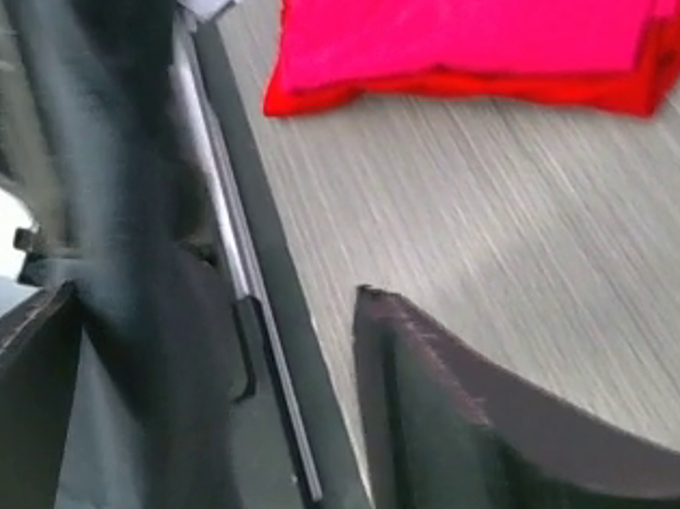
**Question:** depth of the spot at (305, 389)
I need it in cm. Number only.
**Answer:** 51

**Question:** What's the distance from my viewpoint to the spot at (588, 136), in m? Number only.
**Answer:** 0.45

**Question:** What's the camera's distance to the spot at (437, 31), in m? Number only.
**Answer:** 0.50

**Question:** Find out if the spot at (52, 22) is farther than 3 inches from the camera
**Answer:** yes

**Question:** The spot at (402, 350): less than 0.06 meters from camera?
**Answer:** no

